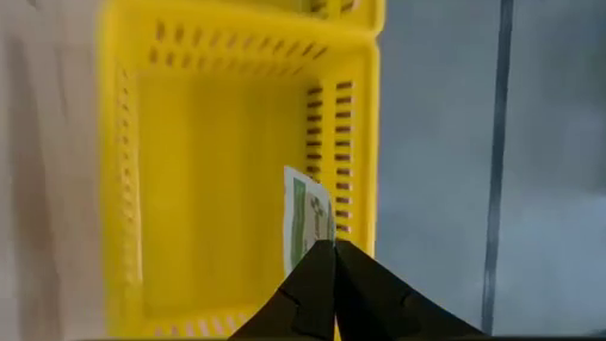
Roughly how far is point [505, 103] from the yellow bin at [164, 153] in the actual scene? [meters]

1.66 m

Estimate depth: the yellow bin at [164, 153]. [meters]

0.19 m

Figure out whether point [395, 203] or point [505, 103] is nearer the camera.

point [395, 203]

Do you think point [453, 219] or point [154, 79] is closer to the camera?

point [154, 79]

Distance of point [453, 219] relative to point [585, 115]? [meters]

0.94 m

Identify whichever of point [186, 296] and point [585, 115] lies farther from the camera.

point [585, 115]

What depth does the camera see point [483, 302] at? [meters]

1.57 m

